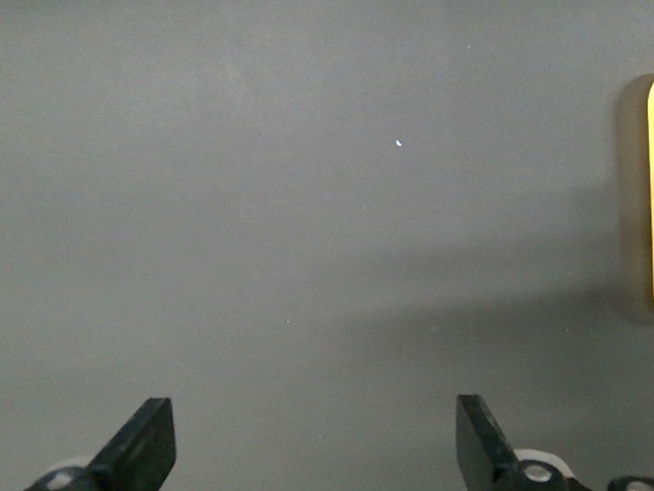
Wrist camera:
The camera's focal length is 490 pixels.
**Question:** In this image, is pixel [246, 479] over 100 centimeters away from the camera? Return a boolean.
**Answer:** false

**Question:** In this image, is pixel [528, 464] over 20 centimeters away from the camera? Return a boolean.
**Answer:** false

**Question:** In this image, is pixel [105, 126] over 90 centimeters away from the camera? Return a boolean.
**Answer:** false

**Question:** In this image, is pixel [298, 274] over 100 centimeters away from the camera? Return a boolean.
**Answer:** false

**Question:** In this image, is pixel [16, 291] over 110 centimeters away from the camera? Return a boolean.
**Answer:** false

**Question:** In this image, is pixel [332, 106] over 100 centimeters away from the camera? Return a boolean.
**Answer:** false

